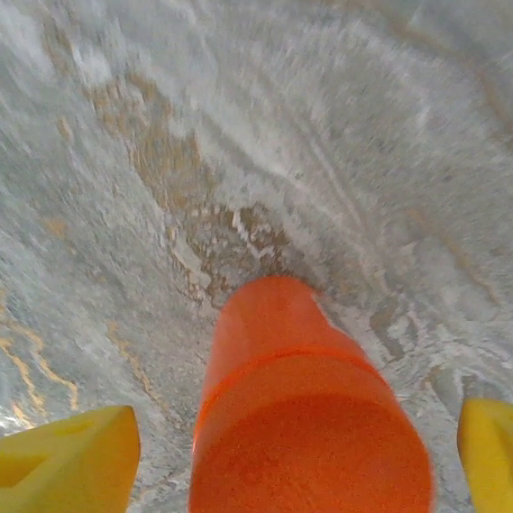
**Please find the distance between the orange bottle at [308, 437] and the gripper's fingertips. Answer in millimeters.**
10 millimeters.

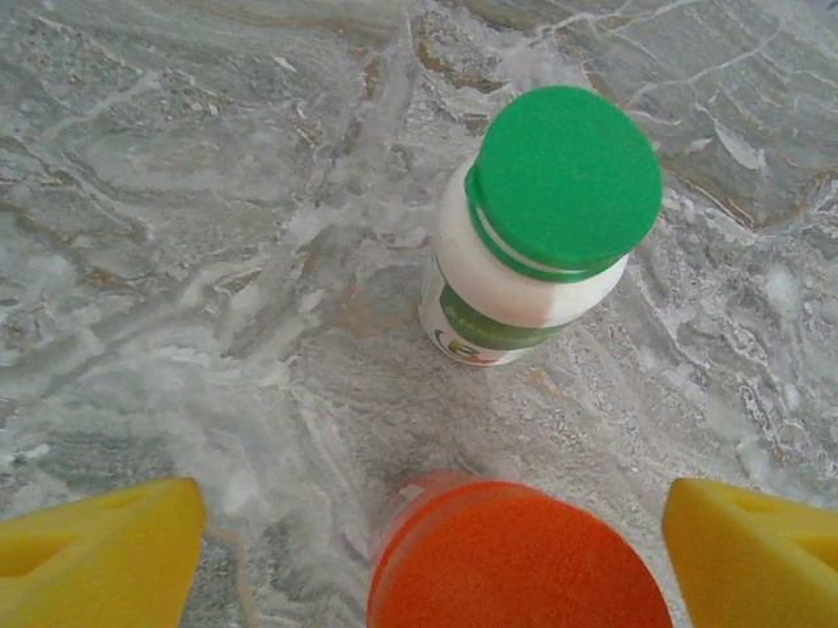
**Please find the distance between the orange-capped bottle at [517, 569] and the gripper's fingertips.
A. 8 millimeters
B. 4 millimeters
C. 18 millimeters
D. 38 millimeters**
C

